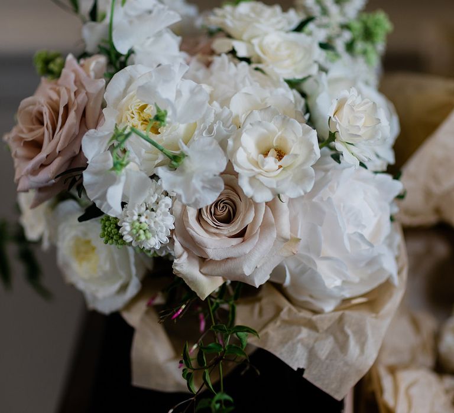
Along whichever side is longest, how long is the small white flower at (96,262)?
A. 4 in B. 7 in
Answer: A.
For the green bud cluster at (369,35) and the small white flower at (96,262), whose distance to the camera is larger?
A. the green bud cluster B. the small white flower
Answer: A.
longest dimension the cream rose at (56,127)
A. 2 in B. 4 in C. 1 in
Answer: B.
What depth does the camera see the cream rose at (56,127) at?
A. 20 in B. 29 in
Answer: A.
